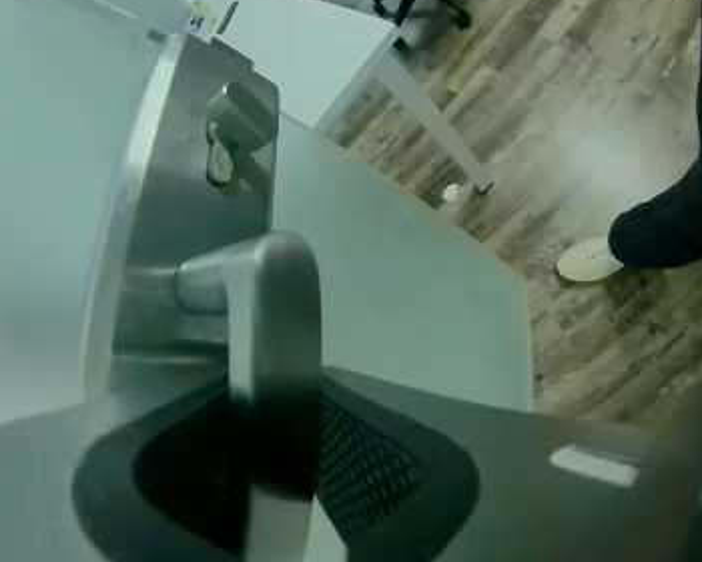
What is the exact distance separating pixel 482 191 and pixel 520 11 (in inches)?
27.77

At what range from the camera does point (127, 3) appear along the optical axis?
111.0cm

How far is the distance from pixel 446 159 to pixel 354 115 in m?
0.521

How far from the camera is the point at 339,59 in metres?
0.406

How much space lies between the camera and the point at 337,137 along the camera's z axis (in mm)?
1280

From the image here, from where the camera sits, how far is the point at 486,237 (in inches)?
34.51

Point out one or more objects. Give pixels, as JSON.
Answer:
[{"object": "handle", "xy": [275, 318]}, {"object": "lock plate", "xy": [181, 197]}]

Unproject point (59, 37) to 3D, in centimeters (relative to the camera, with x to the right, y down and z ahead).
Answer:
(-104.5, -87.9, 53.7)

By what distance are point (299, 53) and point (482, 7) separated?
955mm

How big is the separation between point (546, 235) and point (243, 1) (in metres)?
1.257

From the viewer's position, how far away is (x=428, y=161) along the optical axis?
1007mm

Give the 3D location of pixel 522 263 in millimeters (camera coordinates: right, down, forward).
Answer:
(468, -32, 814)

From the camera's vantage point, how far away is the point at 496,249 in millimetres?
858

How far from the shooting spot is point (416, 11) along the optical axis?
1056mm

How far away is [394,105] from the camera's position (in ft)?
3.641
